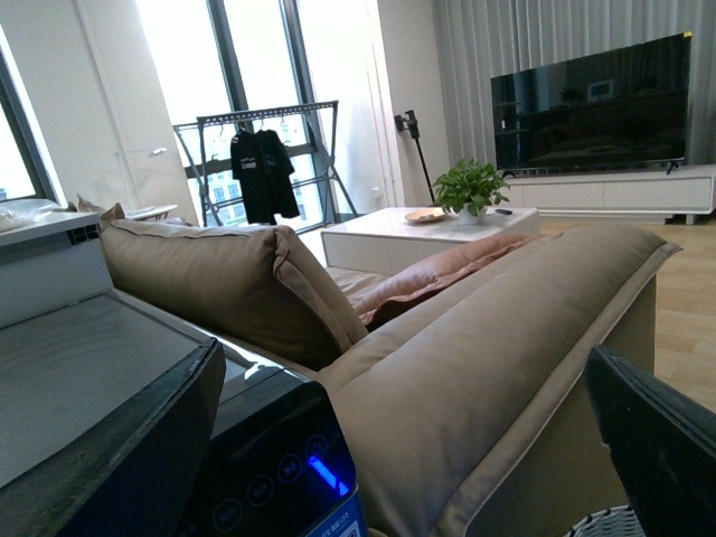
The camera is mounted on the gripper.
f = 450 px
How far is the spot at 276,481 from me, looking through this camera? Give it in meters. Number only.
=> 0.287
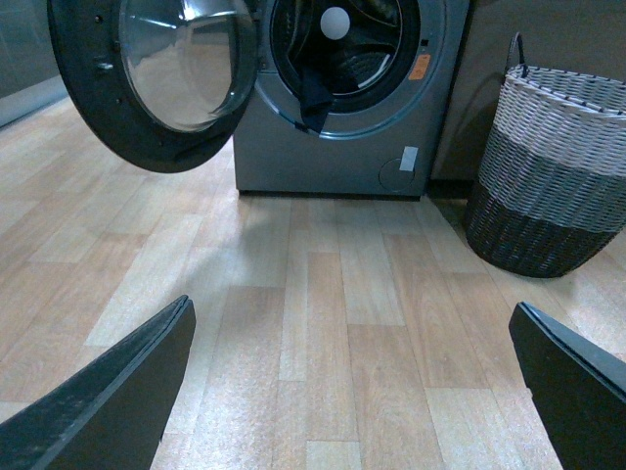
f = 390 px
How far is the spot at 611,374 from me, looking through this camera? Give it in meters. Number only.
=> 0.074
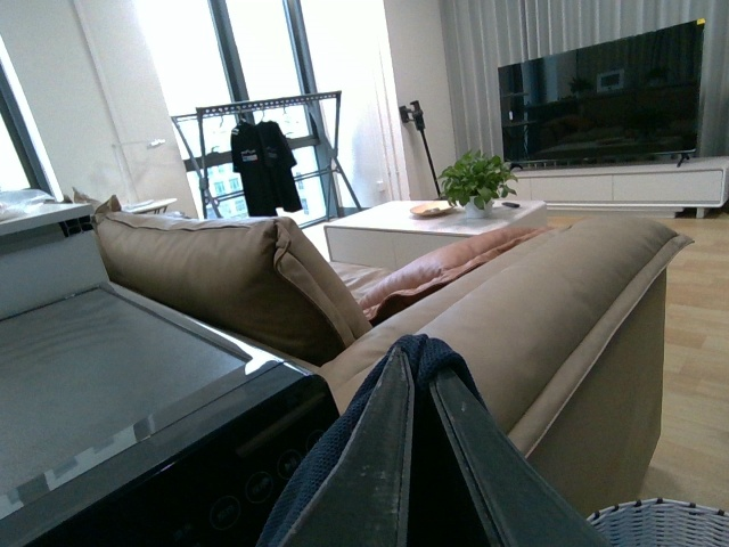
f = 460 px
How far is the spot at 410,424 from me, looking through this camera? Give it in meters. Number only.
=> 0.074
